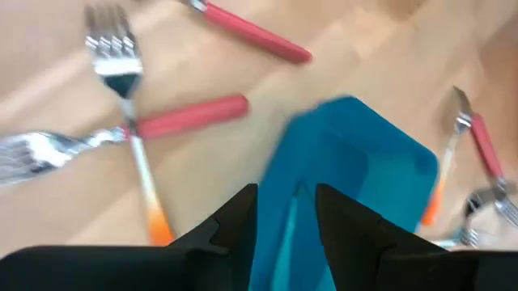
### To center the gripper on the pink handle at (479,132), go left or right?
Hmm, right.

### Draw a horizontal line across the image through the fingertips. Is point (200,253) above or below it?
Point (200,253) appears below the fingertips in the image.

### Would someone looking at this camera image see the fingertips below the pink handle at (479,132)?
Yes.

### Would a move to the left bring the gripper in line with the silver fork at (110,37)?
yes

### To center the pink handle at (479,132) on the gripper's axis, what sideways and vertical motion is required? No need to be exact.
Move 265 millimeters right and 37 millimeters down.

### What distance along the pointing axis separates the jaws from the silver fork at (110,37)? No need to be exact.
Estimated 94 millimeters.

